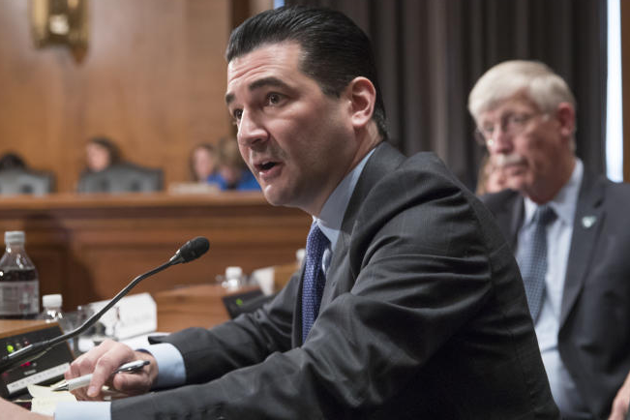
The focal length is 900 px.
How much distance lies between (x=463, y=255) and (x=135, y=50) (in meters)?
7.58

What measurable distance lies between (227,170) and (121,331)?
4.86 meters

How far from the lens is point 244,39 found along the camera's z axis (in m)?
1.49

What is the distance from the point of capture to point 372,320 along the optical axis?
1164 millimetres

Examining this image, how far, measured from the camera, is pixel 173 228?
5.02 meters

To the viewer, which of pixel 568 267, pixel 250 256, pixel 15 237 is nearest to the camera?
pixel 15 237

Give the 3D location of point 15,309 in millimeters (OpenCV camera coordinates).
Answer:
(-757, 252, 2261)

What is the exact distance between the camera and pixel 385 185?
1335mm

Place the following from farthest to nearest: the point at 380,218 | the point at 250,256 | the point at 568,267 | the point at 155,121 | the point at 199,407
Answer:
the point at 155,121, the point at 250,256, the point at 568,267, the point at 380,218, the point at 199,407

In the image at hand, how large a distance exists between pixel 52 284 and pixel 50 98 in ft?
13.2

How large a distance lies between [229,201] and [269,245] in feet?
1.07

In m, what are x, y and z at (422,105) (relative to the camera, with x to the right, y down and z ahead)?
(0.92, -0.89, 7.79)

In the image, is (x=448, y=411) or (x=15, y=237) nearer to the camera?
(x=448, y=411)

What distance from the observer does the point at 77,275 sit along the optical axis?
515 cm

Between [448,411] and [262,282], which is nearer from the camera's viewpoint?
[448,411]

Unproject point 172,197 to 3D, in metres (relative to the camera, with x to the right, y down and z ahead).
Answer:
(-0.80, -0.07, 5.05)

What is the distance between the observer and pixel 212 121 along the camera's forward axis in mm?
8272

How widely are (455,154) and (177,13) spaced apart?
9.49 feet

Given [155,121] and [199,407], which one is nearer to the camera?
[199,407]

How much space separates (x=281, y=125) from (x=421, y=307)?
403mm

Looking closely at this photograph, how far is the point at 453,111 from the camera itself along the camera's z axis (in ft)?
25.4

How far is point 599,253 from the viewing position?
2443mm

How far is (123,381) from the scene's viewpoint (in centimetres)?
140
